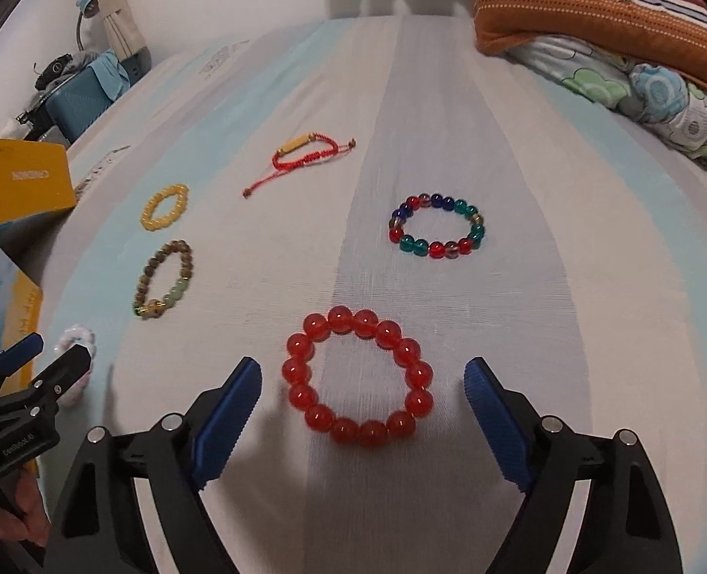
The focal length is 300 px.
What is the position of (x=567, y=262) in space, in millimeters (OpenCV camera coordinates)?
(147, -17, 167)

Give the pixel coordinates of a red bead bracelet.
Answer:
(294, 370)

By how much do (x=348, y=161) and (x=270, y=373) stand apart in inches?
7.42

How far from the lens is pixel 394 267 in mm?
179

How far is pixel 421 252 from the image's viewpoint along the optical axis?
18.0cm

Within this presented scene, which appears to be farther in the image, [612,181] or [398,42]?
[398,42]

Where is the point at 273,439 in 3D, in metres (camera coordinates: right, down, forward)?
(-0.041, 0.076, 0.132)

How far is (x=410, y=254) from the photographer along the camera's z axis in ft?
0.602

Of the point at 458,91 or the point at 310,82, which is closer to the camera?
the point at 458,91

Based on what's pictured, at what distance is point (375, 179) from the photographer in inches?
9.02

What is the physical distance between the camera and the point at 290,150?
273 millimetres

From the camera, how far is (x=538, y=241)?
0.179 meters

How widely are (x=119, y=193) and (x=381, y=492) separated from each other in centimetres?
43.3

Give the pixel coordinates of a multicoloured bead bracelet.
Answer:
(407, 212)

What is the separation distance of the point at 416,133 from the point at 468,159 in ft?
0.220

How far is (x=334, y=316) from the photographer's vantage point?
0.158 m

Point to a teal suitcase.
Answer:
(78, 99)

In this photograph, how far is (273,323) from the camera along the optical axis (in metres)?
0.166

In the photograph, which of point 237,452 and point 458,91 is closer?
point 237,452

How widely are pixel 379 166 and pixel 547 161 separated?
0.574 feet
